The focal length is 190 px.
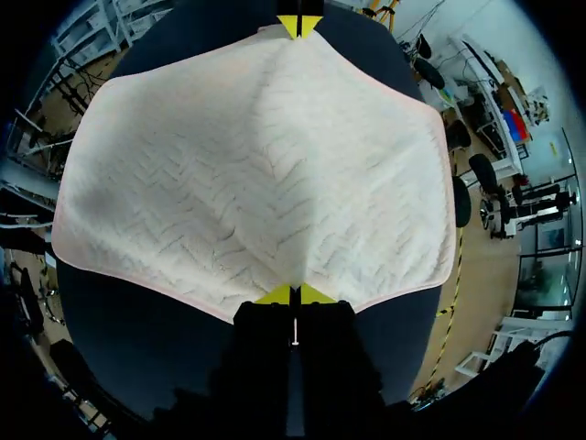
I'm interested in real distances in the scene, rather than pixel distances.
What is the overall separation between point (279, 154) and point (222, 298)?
163 mm

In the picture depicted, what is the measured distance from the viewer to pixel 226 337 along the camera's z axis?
18.0 cm

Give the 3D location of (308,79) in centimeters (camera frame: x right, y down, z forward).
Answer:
(1.5, -19.7, 22.3)

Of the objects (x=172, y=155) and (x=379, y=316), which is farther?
(x=379, y=316)

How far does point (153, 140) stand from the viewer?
0.176 m

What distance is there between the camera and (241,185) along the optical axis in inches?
7.51

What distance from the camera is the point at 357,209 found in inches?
8.72

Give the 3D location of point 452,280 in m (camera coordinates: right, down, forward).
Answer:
(1.264, 0.513, 1.131)

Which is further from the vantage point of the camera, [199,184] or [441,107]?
[441,107]

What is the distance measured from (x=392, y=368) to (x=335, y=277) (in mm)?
216

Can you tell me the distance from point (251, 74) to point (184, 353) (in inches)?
14.66

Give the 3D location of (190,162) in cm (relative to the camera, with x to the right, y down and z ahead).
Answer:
(-11.6, -6.0, 18.2)

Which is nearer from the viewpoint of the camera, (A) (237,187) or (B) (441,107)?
(A) (237,187)

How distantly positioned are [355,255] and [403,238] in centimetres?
8.1

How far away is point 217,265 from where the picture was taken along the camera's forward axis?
0.584 feet

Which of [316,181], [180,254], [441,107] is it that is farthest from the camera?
[441,107]

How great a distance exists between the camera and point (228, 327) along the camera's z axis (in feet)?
0.592

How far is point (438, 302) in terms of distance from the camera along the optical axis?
249 mm

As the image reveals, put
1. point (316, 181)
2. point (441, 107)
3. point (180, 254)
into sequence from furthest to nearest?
1. point (441, 107)
2. point (316, 181)
3. point (180, 254)

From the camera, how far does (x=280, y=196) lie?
19.8 cm

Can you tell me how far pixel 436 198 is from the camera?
0.260 m

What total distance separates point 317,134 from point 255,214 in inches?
4.77

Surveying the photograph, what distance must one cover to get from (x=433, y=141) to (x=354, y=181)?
0.211 m
